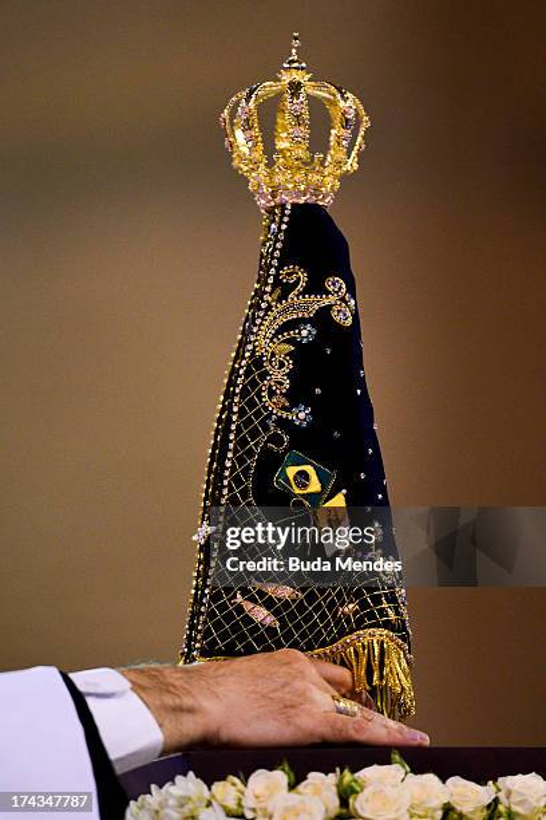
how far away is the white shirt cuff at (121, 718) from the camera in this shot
119 cm
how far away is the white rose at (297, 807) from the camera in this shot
116 cm
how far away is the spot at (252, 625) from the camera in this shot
149 cm
